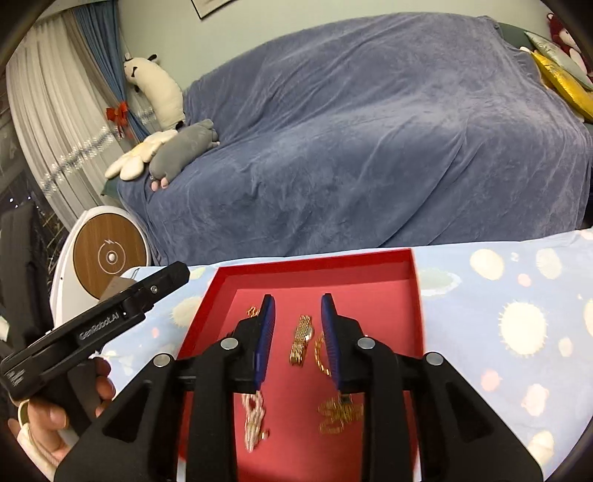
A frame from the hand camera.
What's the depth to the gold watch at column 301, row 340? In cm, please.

22.1 centimeters

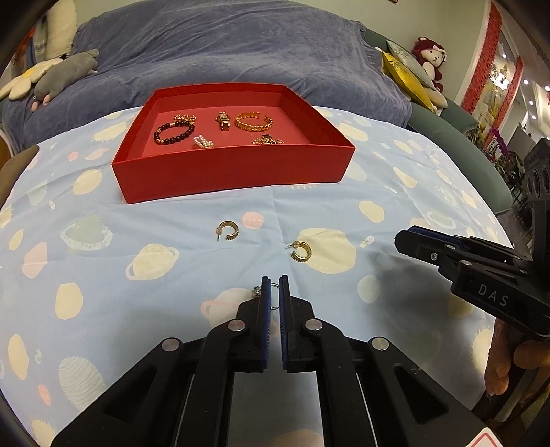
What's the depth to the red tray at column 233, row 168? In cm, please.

18.2 centimeters

